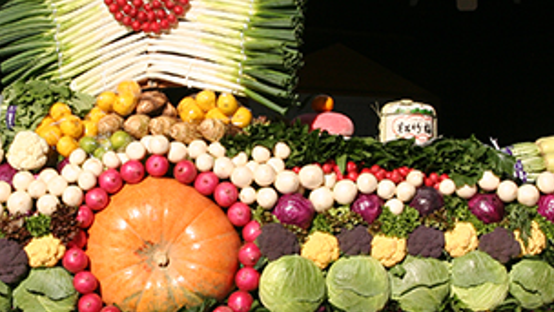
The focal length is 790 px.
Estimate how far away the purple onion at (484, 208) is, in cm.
318.0
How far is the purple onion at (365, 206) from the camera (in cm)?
312.5
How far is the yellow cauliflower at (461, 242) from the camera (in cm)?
313.1
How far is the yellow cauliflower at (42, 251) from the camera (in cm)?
296.7
